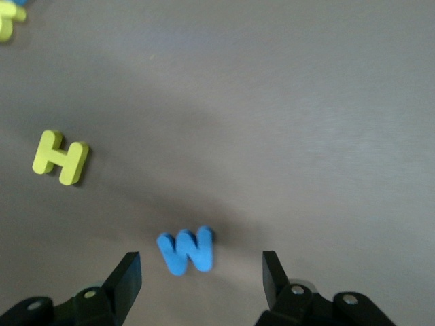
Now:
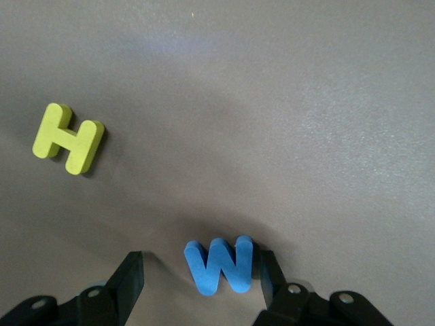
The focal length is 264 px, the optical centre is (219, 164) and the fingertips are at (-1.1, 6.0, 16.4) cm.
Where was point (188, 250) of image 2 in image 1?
[160, 240]
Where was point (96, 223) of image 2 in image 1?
[85, 223]
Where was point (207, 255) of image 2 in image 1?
[175, 243]
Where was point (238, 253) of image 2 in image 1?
[201, 240]
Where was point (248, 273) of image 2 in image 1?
[209, 255]
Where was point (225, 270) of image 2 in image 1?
[191, 254]
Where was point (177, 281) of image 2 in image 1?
[151, 265]
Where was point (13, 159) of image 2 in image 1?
[17, 176]
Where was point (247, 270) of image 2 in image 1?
[208, 253]
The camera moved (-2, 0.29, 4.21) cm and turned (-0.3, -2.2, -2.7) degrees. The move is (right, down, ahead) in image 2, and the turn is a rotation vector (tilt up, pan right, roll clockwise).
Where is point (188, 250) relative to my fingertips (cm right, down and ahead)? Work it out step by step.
Same point in image 1: (160, 240)
Lens distortion: small
Without the rotation = (160, 240) rotated by (0.3, 2.2, 2.7) degrees = (167, 235)
Shift in x = 167 - 188 = -21 px
Pixels from centre = 167 - 219 = -52 px
Depth = (focal length × move right - pixels from centre × move ahead) / shift = (264 × (-2) - (-52) × 4.21) / (-21) = (-528 - (-218.92)) / (-21) = -309.08 / (-21) = 14.7 cm
Right of the camera = (x - centre x) × depth / focal length = (188 - 219) × 14.7 / 264 = -1.7 cm
Down from the camera = (y - centre y) × depth / focal length = (250 - 164) × 14.7 / 264 = 4.8 cm
Offset = (right, down, depth) - fingertips = (-1.7, 4.8, 14.7) - (-1.1, 6.0, 16.4) = (-0.6, -1.2, -1.7) cm
Between the fingers? maybe
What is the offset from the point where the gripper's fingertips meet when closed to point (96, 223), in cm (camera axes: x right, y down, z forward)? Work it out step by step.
Same point in image 1: (85, 223)
Lens distortion: small
Without the rotation = (85, 223) rotated by (0.3, 2.2, 2.7) degrees = (95, 214)
Shift in y = 214 - 223 = -9 px, too small to triangulate
Depth ≈ 15.4 cm
Right of the camera = (x - centre x) × depth / focal length = (96 - 219) × 15.4 / 264 = -7.2 cm
Down from the camera = (y - centre y) × depth / focal length = (223 - 164) × 15.4 / 264 = 3.4 cm
Offset = (right, down, depth) - fingertips = (-7.2, 3.4, 15.4) - (-1.1, 6.0, 16.4) = (-6.1, -2.6, -1.0) cm
Between the fingers? no
